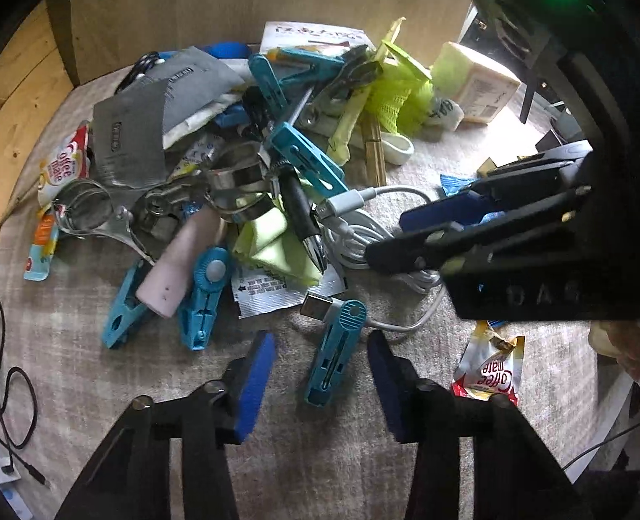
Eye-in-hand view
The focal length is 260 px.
> Depth estimate for the surface at (318, 224), please.
Roughly 12.2 centimetres.
> How far back from the lens is the surface at (384, 79)?
Roughly 15.3 centimetres.
> How far does the camera sit from the surface at (182, 345)?
Roughly 11.5 centimetres.
> Quick sanity check: the surface at (201, 417) more than 9.9 centimetres out from the camera? Return a boolean.
False
> What's the camera's distance to the surface at (226, 202)?
Roughly 10.0 centimetres.
